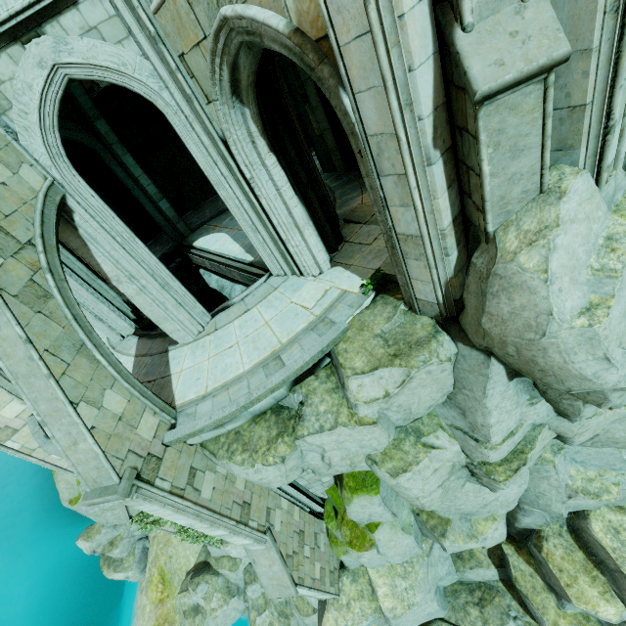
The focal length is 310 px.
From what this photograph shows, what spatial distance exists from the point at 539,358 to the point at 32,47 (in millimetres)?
9030

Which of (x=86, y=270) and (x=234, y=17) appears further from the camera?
(x=86, y=270)

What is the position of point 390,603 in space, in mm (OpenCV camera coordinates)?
(2475, 9229, 9961)

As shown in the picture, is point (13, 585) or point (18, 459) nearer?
point (13, 585)

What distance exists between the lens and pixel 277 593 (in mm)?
8859

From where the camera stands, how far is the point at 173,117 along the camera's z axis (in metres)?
6.32

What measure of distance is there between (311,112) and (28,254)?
32.5 feet

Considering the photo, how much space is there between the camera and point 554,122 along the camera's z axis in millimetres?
3598

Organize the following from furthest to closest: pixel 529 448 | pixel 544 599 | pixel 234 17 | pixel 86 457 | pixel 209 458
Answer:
pixel 544 599 → pixel 209 458 → pixel 529 448 → pixel 86 457 → pixel 234 17

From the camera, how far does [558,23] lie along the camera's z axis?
8.93 feet

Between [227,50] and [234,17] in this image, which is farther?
[227,50]

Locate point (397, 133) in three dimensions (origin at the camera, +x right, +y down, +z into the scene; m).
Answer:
(0.96, -2.05, 3.57)

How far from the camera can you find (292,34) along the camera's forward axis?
3586 mm

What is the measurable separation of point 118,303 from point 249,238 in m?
5.50

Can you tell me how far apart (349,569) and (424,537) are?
3.02 m

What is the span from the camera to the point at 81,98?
11133 millimetres

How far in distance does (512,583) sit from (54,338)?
1488 cm

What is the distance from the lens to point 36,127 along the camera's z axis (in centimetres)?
560

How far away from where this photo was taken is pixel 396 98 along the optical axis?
3.35 m

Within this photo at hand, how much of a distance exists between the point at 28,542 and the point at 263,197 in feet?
132

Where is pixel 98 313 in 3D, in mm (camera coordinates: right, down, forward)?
(-6736, 15, 9820)

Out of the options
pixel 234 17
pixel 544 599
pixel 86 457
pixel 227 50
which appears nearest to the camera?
pixel 234 17

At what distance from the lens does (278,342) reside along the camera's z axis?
7.09m
